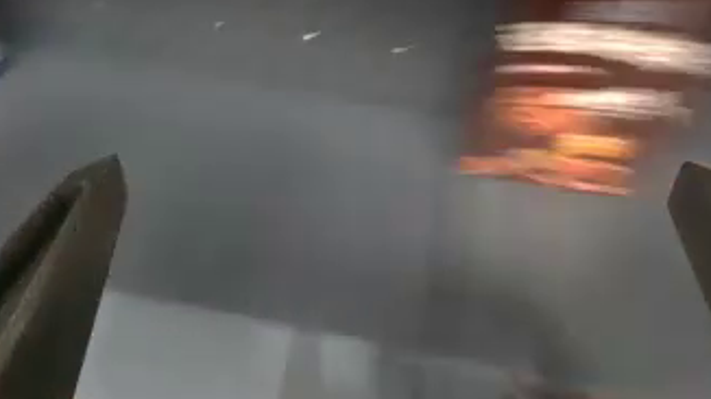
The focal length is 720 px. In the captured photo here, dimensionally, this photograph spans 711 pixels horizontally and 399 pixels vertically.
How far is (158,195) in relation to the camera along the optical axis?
40.7 cm

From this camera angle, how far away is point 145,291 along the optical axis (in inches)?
14.74

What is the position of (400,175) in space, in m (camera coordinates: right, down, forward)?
(0.027, -0.015, 0.430)

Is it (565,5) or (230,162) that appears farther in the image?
(230,162)

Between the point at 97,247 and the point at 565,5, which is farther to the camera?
the point at 565,5

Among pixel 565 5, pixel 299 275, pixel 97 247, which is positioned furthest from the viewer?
pixel 299 275

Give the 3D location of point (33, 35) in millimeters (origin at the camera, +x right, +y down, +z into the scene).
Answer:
(-193, -98, 428)

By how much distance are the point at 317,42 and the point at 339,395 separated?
190mm

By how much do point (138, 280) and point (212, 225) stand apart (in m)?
0.050

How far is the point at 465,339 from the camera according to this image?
1.224ft

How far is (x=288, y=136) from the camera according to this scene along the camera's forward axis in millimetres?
438

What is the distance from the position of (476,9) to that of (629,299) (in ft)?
0.581

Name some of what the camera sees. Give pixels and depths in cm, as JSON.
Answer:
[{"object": "brown box", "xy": [616, 53], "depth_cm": 32.2}]

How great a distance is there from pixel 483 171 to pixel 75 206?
338mm

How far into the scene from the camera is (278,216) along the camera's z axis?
15.98 inches

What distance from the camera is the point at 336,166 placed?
429mm

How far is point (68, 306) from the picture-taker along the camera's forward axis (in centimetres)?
9.9

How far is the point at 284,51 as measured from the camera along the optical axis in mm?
406
